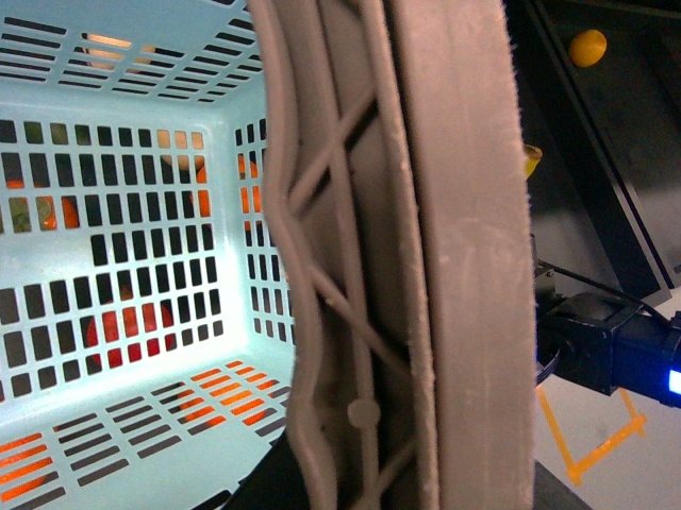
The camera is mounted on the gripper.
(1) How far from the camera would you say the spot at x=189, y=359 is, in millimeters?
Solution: It's 343 mm away.
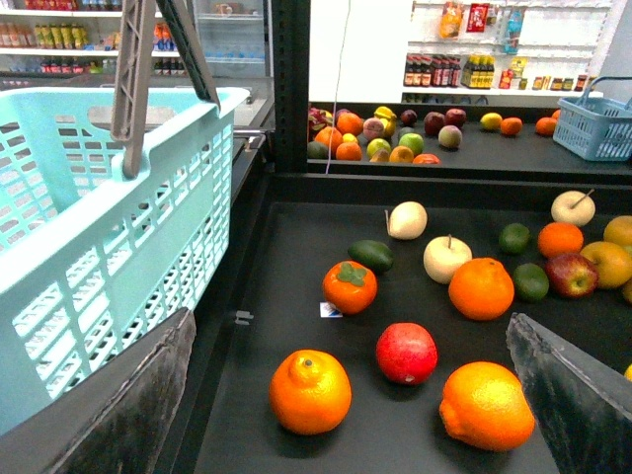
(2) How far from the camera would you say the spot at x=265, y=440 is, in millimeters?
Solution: It's 460 mm away.
